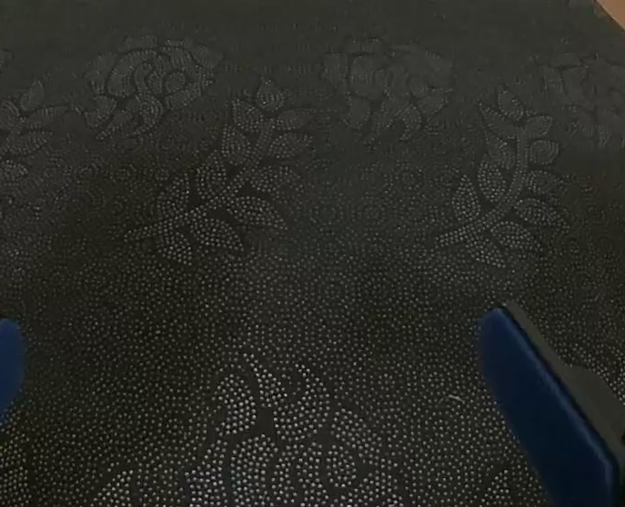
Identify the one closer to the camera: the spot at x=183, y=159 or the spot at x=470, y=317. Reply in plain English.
When the spot at x=183, y=159 and the spot at x=470, y=317 are compared by distance to the camera, the closer is the spot at x=470, y=317.
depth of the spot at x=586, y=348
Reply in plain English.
The camera is separated from the spot at x=586, y=348 by 0.266 metres.
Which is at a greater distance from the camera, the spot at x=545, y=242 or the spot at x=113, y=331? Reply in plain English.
Between the spot at x=545, y=242 and the spot at x=113, y=331, the one lying at greater depth is the spot at x=545, y=242.
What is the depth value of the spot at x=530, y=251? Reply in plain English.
Looking through the camera, the spot at x=530, y=251 is about 0.296 metres away.
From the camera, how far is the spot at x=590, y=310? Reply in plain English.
The spot at x=590, y=310 appears at a camera distance of 0.278 metres.
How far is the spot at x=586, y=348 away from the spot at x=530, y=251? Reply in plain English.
distance from the spot at x=586, y=348 to the spot at x=530, y=251 is roughly 0.064 metres
